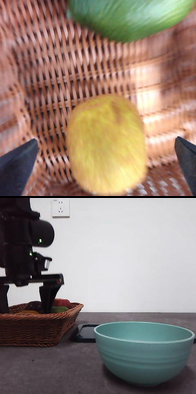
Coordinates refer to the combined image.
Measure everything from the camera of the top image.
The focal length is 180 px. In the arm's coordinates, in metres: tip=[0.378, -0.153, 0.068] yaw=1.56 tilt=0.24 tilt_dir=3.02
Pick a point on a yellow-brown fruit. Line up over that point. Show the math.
Yellow-brown fruit: at (106, 143)
Going straight down, the gripper lands at: (108, 142)
Offset right in the image ≈ -0.002 m
Offset up in the image ≈ 0.004 m
Image right, in the arm's axes = (cos(yaw), sin(yaw)) = (cos(1.56), sin(1.56)) = (0.011, 1.000)
Image up, in the arm's axes = (-sin(yaw), cos(yaw)) = (-1.000, 0.011)
Move = offset right × image right + offset up × image up = -0.002 × (0.011, 1.000) + 0.004 × (-1.000, 0.011) = (-0.004, -0.002) m
New position = tip + move = (0.378, -0.153) + (-0.004, -0.002) = (0.374, -0.155) m
Distance to move = √((-0.004)² + (-0.002)²) = 0.004 m
Lined up already (within 0.02 m)? 0.004 < 0.02, so yes
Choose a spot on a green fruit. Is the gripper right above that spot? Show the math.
Green fruit: at (130, 16)
Going straight down, the gripper lands at: (108, 142)
Offset right in the image ≈ 0.013 m
Offset up in the image ≈ 0.077 m
Image right, in the arm's axes = (cos(yaw), sin(yaw)) = (cos(1.56), sin(1.56)) = (0.011, 1.000)
Image up, in the arm's axes = (-sin(yaw), cos(yaw)) = (-1.000, 0.011)
Move = offset right × image right + offset up × image up = 0.013 × (0.011, 1.000) + 0.077 × (-1.000, 0.011) = (-0.077, 0.014) m
New position = tip + move = (0.378, -0.153) + (-0.077, 0.014) = (0.301, -0.139) m
Distance to move = √((-0.077)² + 0.014²) = 0.078 m
Lined up (within 0.02 m)? 0.078 ≥ 0.02, so no
